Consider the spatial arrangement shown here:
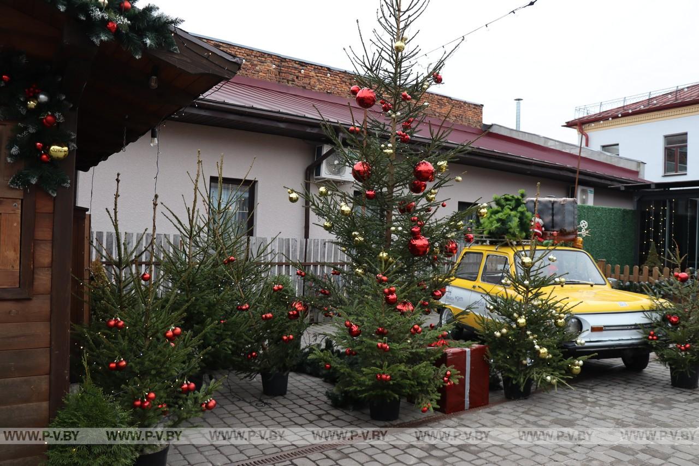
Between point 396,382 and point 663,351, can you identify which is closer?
point 396,382

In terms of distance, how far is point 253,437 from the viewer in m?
5.09

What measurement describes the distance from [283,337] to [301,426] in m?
1.07

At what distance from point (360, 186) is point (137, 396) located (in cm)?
357

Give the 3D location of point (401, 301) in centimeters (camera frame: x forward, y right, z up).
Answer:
(553, 51, -68)

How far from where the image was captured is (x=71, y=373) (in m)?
5.14

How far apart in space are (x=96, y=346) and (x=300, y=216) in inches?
276

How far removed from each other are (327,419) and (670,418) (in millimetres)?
3595

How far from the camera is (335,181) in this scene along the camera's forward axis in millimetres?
11859

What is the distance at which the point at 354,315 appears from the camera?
5531 millimetres

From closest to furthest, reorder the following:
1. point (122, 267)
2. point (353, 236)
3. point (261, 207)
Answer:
point (122, 267), point (353, 236), point (261, 207)

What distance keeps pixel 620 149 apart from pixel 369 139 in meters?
30.7

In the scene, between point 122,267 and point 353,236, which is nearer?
point 122,267

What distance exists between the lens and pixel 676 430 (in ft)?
17.9

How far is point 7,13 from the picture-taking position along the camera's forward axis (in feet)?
11.7

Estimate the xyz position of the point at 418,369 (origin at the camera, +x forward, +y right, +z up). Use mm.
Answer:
(5195, 639, -1274)

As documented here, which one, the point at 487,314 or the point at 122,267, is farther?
the point at 487,314

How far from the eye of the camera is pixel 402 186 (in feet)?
20.7

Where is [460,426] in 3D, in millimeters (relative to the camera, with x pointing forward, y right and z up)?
(5520, 1101, -1916)

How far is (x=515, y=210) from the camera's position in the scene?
7449 millimetres

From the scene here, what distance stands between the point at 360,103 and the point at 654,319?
479 centimetres

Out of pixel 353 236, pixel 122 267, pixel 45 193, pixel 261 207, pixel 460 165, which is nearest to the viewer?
pixel 45 193

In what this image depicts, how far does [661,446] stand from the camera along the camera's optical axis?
505 centimetres
